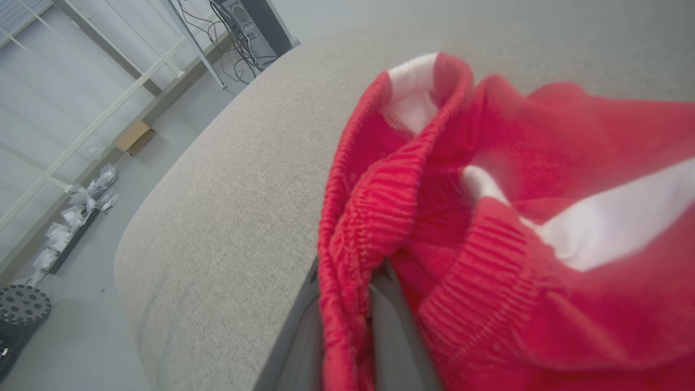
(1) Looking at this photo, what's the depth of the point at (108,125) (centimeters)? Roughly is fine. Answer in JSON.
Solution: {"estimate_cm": 124}
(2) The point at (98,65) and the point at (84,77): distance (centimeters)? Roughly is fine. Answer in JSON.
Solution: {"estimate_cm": 8}
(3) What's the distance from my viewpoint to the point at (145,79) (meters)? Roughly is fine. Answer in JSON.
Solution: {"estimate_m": 1.29}
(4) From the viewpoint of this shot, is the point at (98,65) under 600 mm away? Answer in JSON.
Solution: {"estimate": false}
